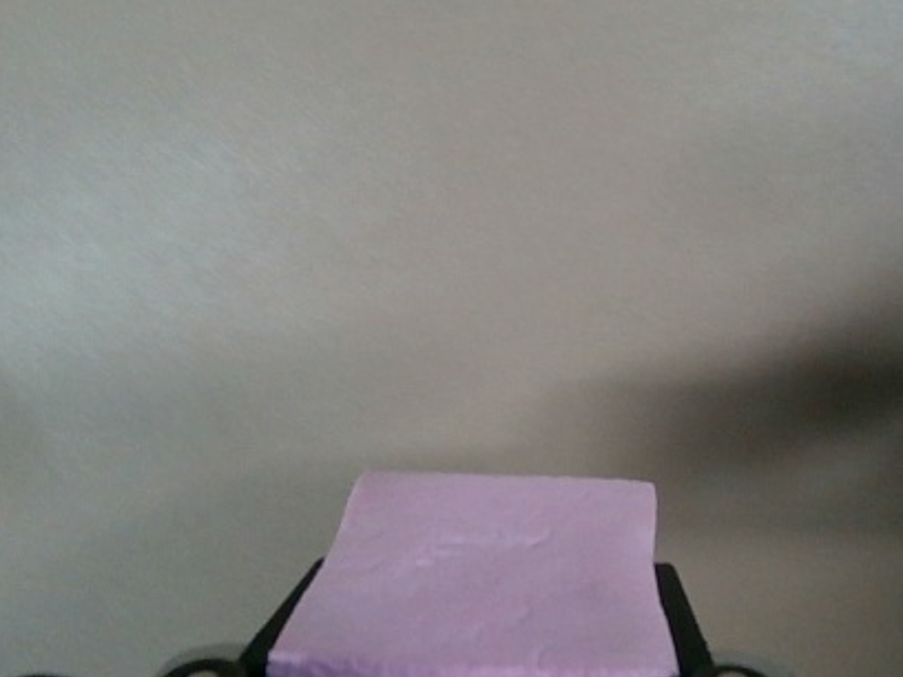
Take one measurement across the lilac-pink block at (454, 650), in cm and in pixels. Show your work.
Actual size ~ 5.8 cm
Endpoints: (273, 650), (673, 650)
Apparent size = 673 - 273 = 400 px
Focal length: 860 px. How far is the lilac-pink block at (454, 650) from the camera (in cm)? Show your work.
Depth = focal length * actual size / apparent size = 860 * 5.8 / 400 = 12.5 cm
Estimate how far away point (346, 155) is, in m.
0.263
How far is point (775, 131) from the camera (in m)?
0.258
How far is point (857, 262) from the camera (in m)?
0.262
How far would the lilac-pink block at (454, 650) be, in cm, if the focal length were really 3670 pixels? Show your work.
Depth = focal length * actual size / apparent size = 3670 * 5.8 / 400 = 53.2 cm
